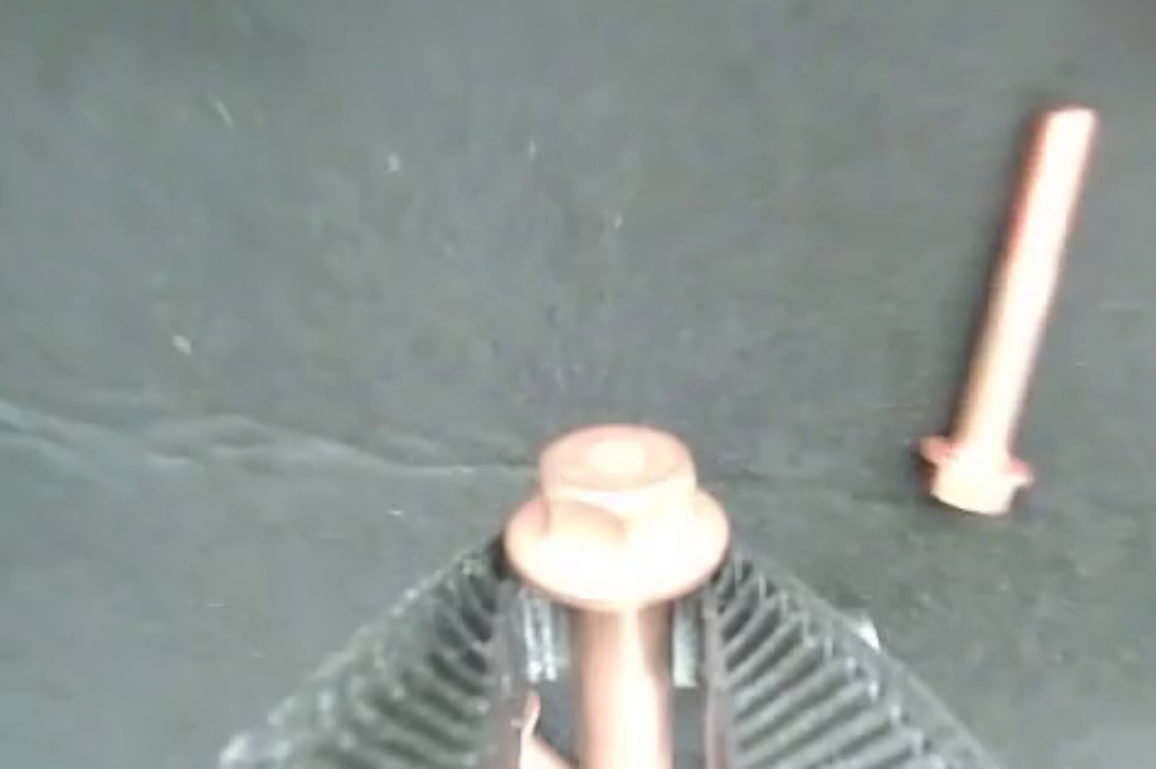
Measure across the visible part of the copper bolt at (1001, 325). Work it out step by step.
Physical size ≈ 6.9 cm
Edge pixels: (968, 509), (1036, 133)
Size in pixels = √((1036 − 968)² + (509 − 133)²) = 382 px
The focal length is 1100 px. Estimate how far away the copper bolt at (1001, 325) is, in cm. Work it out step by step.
Depth = focal length × physical size ÷ size in pixels = 1100 × 6.9 ÷ 382 = 19.9 cm
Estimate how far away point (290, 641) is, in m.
0.22
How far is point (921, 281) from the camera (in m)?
0.20
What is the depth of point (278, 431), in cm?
21.0
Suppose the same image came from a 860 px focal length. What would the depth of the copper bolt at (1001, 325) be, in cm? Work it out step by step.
Depth = focal length × physical size ÷ size in pixels = 860 × 6.9 ÷ 382 = 15.5 cm
